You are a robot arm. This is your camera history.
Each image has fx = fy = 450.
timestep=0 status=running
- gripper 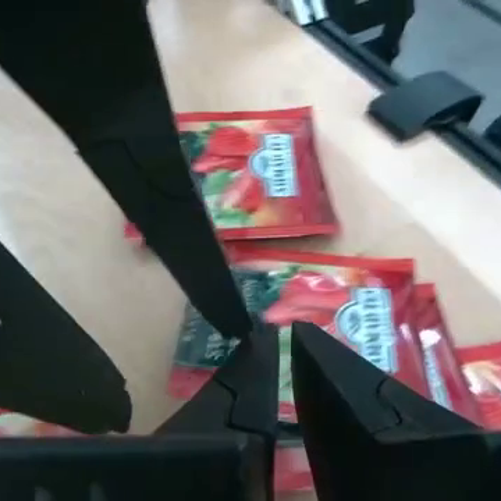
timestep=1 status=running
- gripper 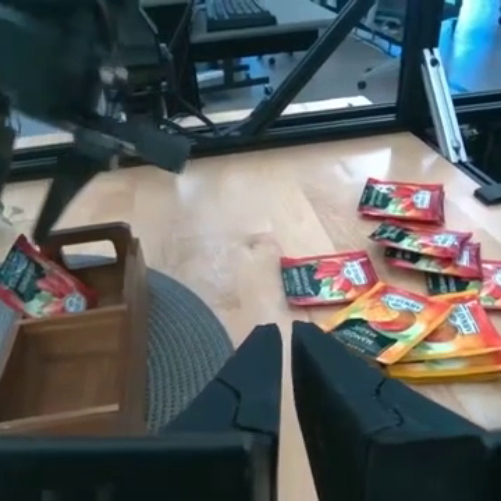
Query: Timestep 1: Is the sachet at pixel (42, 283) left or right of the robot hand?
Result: Left
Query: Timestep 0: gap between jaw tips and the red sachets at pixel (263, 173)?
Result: About 87 millimetres
